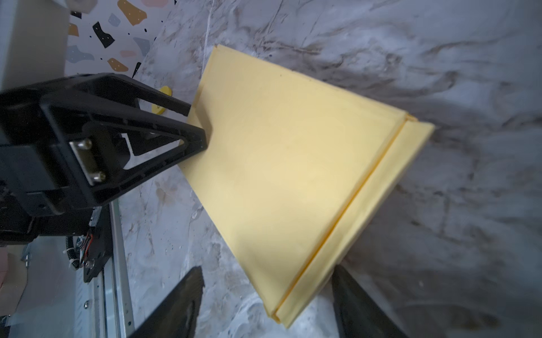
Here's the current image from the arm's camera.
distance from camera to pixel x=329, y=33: 170 millimeters
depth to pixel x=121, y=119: 112 millimeters
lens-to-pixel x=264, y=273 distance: 96 millimeters
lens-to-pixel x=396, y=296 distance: 101 millimeters
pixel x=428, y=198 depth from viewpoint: 104 millimeters
